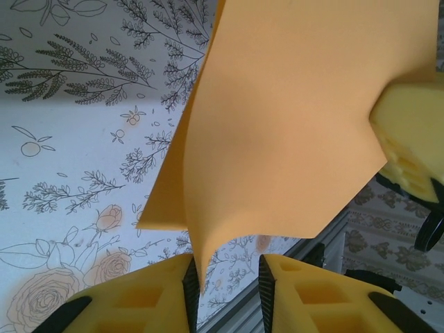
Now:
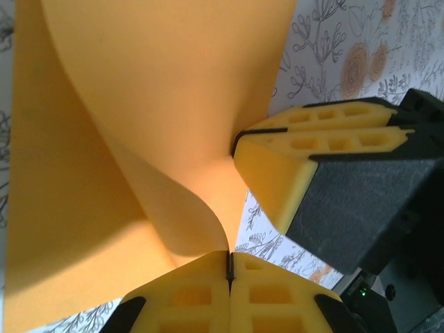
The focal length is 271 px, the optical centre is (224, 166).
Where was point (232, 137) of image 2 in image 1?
moved
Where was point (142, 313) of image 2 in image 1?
on the gripper
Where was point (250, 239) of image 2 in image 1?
hidden
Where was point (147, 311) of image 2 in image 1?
on the gripper
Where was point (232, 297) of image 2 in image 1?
on the gripper
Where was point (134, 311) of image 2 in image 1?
on the gripper
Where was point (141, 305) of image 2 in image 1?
on the gripper
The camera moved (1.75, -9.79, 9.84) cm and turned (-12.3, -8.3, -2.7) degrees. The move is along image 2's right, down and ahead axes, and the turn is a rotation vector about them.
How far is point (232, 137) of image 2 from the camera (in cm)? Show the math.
Same point in image 1: it moved, so can't triangulate
Depth by eye ≈ 12.1 cm
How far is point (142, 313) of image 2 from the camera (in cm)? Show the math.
Same point in image 1: it moves with the camera, so can't triangulate
Depth by eye ≈ 5.7 cm
